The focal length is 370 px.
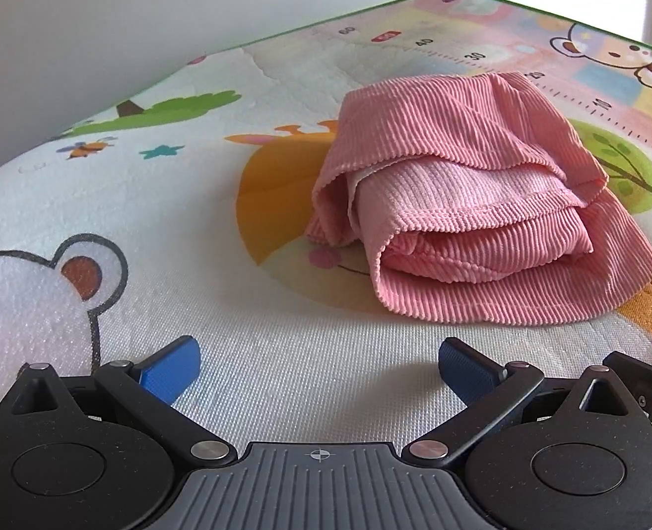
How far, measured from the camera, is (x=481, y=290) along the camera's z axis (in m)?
0.176

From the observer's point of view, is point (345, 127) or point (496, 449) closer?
point (496, 449)

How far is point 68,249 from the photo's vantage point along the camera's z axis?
0.662 feet

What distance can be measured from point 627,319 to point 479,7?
607 millimetres

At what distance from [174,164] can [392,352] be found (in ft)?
0.771

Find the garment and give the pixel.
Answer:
[466, 202]

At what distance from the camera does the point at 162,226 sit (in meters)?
0.224

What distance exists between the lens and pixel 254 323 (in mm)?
170

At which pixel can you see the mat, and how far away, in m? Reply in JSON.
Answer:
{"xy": [267, 371], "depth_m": 0.150}

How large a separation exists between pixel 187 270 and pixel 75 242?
3.59 inches

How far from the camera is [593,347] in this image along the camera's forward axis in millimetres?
151

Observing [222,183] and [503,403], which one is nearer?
[503,403]

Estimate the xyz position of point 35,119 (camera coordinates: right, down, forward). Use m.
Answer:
(-0.662, -0.327, 0.613)

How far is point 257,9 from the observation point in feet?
2.154

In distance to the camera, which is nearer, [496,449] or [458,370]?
[496,449]

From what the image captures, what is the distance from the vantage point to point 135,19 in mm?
580

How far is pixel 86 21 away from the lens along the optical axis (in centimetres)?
53.5

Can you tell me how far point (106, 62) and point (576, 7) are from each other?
1358mm

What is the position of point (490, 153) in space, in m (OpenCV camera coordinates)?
(0.092, -0.062, 0.188)
